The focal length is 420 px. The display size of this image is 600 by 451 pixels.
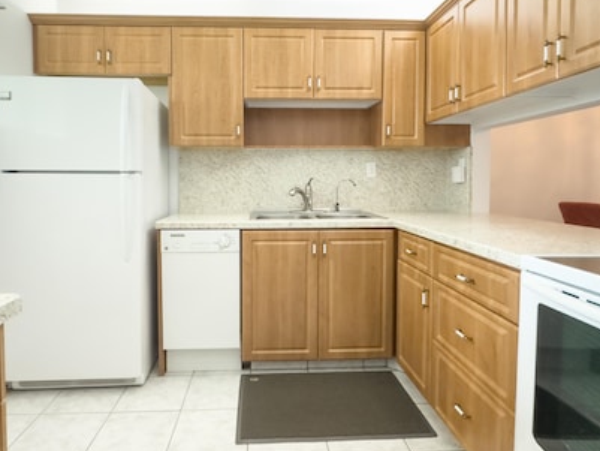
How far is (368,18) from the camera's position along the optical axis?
280 cm

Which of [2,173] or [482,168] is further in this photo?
[482,168]

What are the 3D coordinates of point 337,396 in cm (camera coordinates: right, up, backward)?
(19, -91, -238)

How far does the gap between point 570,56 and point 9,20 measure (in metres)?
2.81

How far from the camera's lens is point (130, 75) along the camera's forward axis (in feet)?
8.63

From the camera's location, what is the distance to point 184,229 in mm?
2470

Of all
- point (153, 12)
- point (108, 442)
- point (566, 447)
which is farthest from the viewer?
point (153, 12)

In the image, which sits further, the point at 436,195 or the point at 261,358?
the point at 436,195

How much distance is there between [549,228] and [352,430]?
4.34 ft

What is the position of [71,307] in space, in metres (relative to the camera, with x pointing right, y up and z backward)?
(-1.23, -0.44, -2.25)

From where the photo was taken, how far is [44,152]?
2128 mm

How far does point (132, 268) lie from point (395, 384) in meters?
1.61

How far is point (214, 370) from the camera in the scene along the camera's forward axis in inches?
104

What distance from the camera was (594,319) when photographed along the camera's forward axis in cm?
104

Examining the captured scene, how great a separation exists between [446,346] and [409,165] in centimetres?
161

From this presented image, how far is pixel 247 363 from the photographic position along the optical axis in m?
2.70

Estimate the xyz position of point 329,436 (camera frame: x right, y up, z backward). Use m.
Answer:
(0.13, -0.95, -2.01)

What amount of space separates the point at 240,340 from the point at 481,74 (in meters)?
1.97

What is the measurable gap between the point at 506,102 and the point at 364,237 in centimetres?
104

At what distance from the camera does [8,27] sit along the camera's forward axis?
2.26 m

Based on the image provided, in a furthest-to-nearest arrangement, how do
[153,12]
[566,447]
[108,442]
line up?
1. [153,12]
2. [108,442]
3. [566,447]

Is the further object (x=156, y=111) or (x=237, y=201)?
(x=237, y=201)

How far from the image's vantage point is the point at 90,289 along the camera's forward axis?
2246 mm
